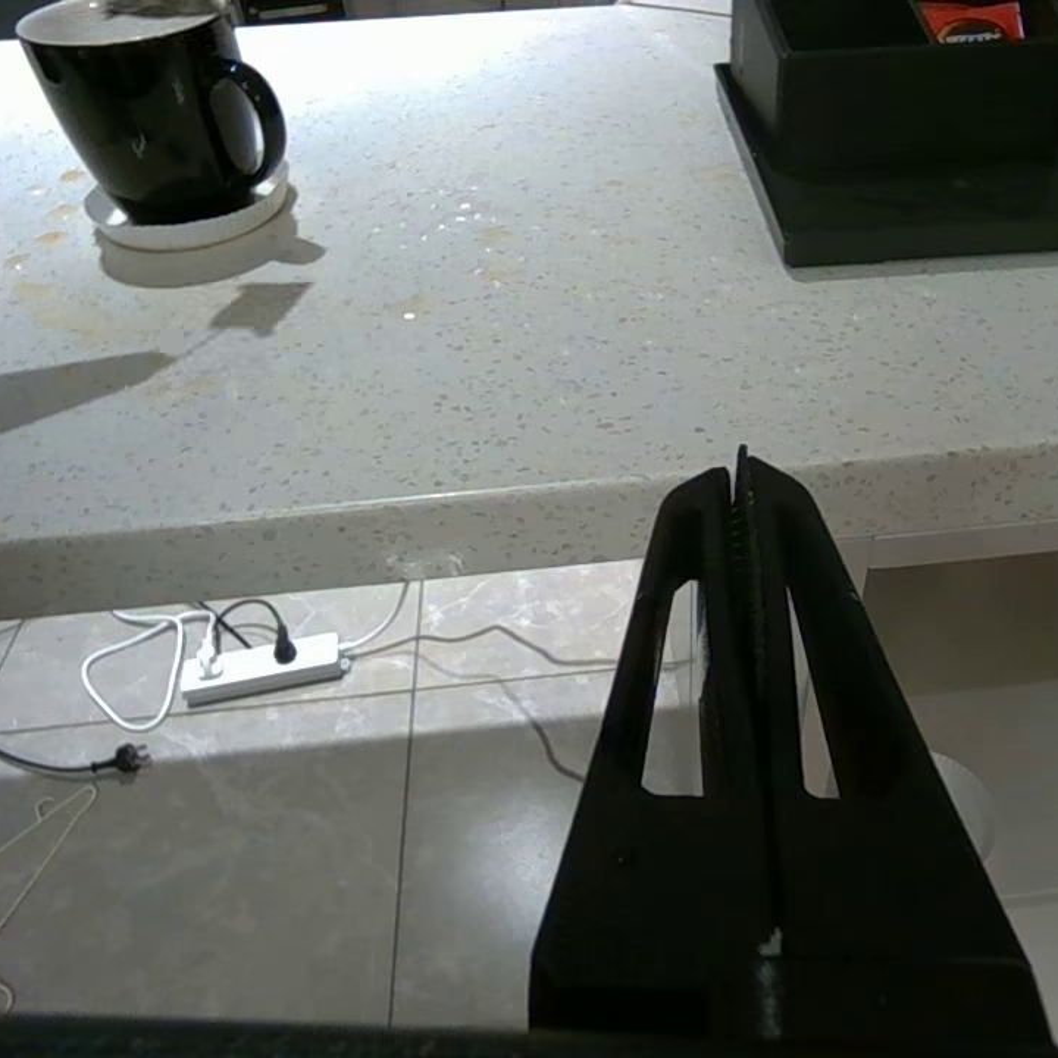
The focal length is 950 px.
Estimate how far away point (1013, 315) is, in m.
0.398
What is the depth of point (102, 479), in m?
0.337
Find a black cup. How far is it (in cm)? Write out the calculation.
Pixel: (147, 83)
Endpoints: (75, 146), (236, 49)
Size in pixels = sqrt((236 - 75)^2 + (146 - 49)^2) = 188 px
Actual size ≈ 8.9 cm
Depth = focal length * actual size / size in pixels = 950 * 8.9 / 188 = 45.0 cm
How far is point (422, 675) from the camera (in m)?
1.349
